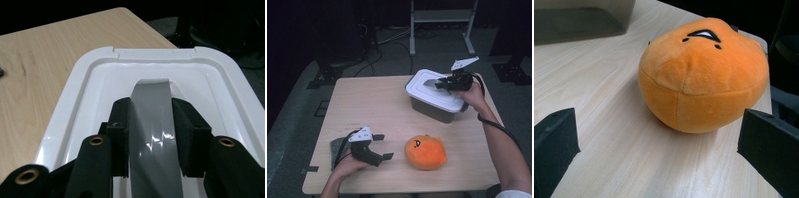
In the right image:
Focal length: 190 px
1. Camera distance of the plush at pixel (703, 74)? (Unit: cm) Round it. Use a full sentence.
The estimated depth of the plush at pixel (703, 74) from the camera is 14 centimeters.
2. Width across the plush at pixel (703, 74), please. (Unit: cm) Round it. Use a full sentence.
Width-wise, the plush at pixel (703, 74) comes in at 12 centimeters.
